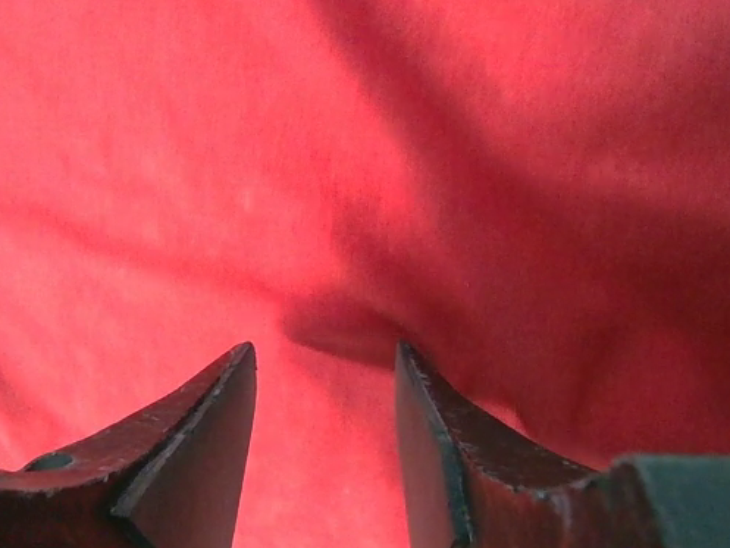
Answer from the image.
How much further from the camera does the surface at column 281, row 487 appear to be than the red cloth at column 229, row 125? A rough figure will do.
Approximately 47 mm.

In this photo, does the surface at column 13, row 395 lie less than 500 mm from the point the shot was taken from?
Yes.

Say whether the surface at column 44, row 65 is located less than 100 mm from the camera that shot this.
No.

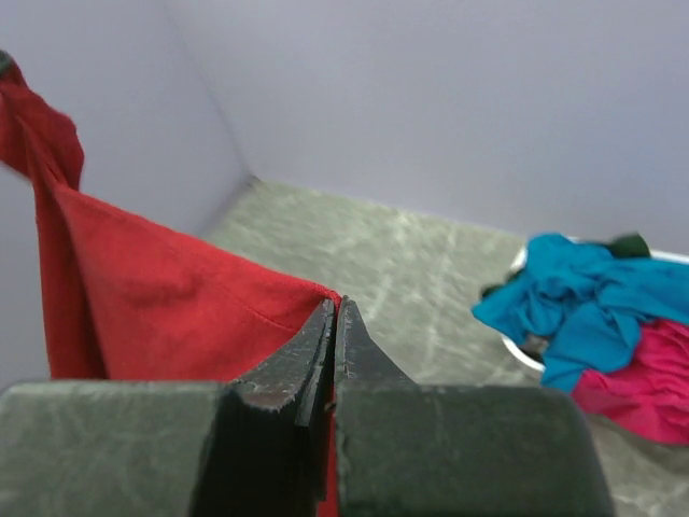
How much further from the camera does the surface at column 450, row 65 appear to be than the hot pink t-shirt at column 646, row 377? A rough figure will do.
Approximately 116 mm.

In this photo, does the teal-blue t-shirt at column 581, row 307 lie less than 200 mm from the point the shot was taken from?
No.

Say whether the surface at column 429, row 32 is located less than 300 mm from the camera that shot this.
No.

